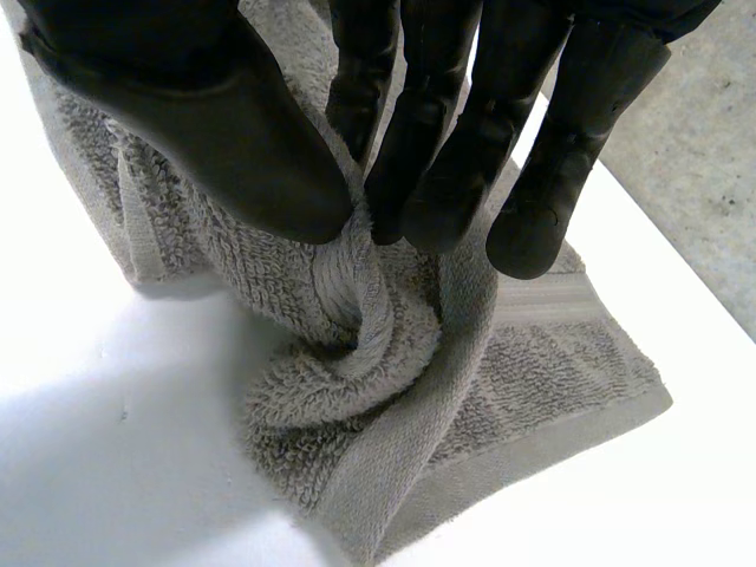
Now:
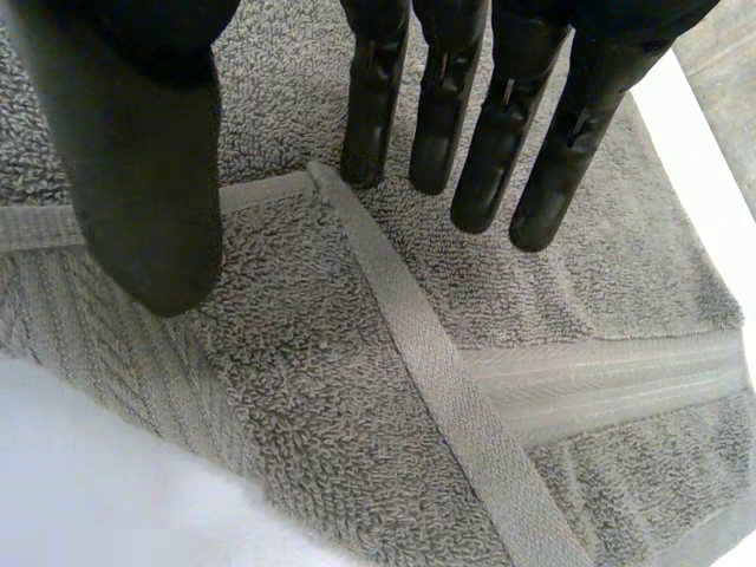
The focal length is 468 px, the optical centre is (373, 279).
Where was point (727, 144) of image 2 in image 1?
[620, 174]
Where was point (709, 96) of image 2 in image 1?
hidden
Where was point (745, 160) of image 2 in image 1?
[638, 184]
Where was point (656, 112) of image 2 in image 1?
hidden
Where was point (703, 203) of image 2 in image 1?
[621, 230]
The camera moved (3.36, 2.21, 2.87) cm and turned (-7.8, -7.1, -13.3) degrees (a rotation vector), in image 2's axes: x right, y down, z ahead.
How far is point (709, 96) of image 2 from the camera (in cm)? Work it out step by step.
In image 1: hidden, so can't triangulate
Depth ≈ 54.0 cm
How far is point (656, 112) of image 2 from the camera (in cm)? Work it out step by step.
In image 1: hidden, so can't triangulate
Depth ≈ 43.3 cm
